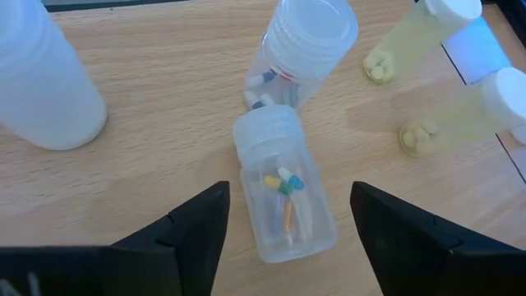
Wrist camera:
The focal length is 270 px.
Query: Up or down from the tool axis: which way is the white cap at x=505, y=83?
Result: Go up.
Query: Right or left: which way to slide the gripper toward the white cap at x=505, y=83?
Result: The answer is right.
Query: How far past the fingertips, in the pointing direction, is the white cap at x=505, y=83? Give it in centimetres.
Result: 2.1 cm or so.
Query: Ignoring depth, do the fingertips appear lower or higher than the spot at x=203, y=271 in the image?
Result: In the image, the fingertips appear higher than the spot at x=203, y=271.
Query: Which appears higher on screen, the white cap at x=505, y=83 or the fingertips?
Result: In the image, the white cap at x=505, y=83 appears higher than the fingertips.
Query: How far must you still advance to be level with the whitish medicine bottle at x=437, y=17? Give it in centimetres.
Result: 4.8 cm along the approach axis.
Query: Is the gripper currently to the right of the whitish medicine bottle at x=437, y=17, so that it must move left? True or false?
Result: false
